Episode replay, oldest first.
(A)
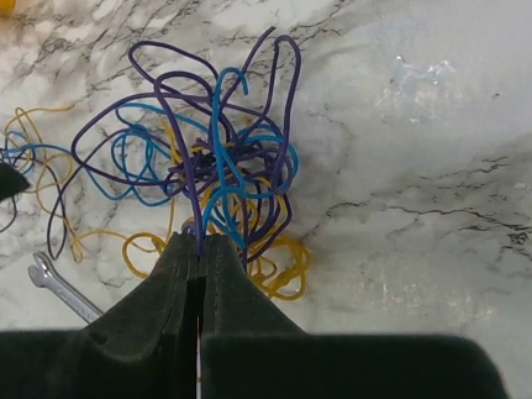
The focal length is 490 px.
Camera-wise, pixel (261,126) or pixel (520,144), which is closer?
Pixel (520,144).
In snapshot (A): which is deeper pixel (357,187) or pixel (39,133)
Pixel (39,133).
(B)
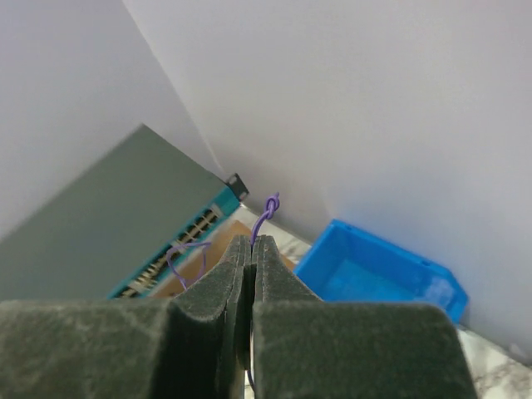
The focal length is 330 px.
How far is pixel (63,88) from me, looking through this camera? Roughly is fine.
53 centimeters.
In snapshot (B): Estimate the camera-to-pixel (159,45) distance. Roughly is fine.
58 centimeters.
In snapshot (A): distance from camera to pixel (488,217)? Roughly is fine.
18 centimeters.
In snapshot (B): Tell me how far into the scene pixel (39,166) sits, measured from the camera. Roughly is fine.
55 centimeters.
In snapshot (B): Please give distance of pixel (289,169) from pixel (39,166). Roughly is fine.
43 centimeters.
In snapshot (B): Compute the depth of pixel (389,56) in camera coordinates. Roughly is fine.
30 centimeters.
